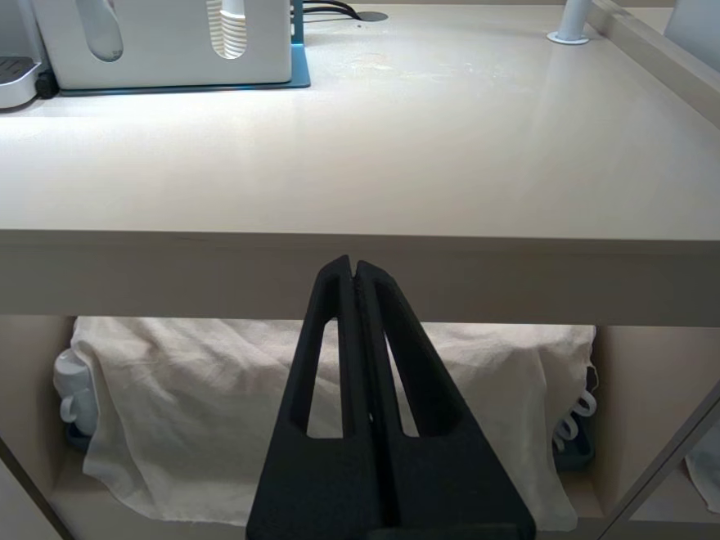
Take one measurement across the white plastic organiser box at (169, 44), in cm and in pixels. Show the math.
Physical size ≈ 27.5 cm
Endpoints: (45, 44), (290, 44)
Size in the image = 290 - 45 = 245 px
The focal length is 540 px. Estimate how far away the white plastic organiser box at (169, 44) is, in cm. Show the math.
Depth = focal length × physical size / size in the image = 540 × 27.5 / 245 = 60.6 cm
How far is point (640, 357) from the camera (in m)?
0.678
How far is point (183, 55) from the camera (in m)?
0.610
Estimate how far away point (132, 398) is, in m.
0.758
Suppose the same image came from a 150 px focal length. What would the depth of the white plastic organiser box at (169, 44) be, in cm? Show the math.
Depth = focal length × physical size / size in the image = 150 × 27.5 / 245 = 16.8 cm
